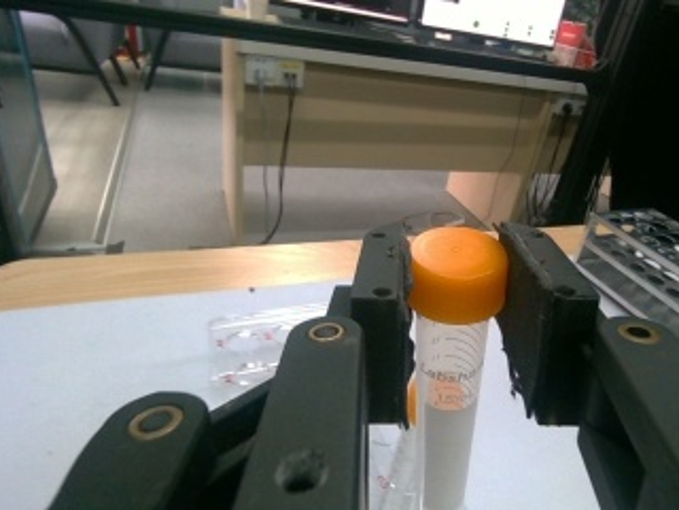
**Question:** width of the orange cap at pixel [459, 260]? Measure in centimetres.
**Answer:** 2.0

